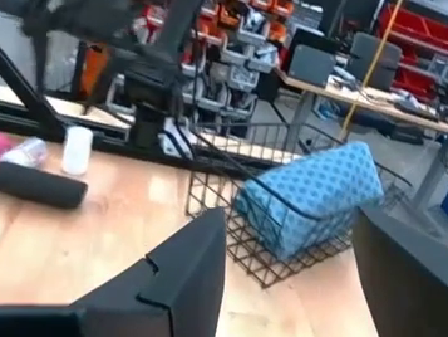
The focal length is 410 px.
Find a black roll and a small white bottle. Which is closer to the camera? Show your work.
Black roll: at (37, 186), depth ≈ 47.3 cm
Small white bottle: at (78, 140), depth ≈ 55.3 cm
Comparison: 47.3 < 55.3
Answer: black roll
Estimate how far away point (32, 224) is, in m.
0.450
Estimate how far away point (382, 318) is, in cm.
8.7
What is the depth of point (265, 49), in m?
2.239
